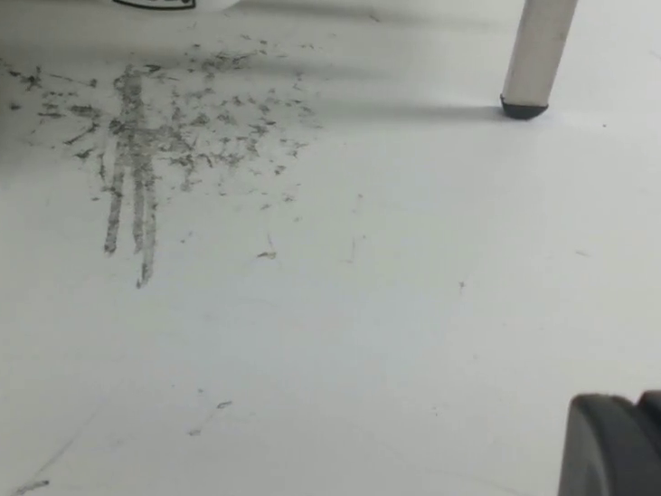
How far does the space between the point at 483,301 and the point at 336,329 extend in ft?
0.19

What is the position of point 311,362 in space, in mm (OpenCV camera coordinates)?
(-6, 39, 278)

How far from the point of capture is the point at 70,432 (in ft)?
0.83

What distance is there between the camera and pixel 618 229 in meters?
0.34

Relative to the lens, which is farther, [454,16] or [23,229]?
[454,16]

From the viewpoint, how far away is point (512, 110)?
390mm

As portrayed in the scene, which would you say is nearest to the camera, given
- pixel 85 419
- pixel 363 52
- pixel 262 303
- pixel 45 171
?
pixel 85 419

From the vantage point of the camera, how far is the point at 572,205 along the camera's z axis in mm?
347

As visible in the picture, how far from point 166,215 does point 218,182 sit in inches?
1.15

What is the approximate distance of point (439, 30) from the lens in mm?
447

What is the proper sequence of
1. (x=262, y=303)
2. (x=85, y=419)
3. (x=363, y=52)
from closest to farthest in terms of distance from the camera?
1. (x=85, y=419)
2. (x=262, y=303)
3. (x=363, y=52)

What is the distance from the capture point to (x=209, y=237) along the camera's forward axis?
319 mm

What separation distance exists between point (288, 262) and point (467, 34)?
7.86 inches

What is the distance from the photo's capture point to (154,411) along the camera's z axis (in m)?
0.26

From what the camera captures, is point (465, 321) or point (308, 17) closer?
point (465, 321)

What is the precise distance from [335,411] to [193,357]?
0.05 m

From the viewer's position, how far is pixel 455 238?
0.33m

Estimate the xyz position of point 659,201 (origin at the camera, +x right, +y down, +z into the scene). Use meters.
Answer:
(0.138, -0.019, 0.354)

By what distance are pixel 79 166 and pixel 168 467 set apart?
15.3cm

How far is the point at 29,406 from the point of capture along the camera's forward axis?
25.7 cm

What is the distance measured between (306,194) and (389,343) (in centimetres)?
8.4

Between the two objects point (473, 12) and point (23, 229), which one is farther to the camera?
point (473, 12)

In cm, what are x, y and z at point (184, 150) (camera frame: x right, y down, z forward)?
(-6.4, -4.3, 35.8)
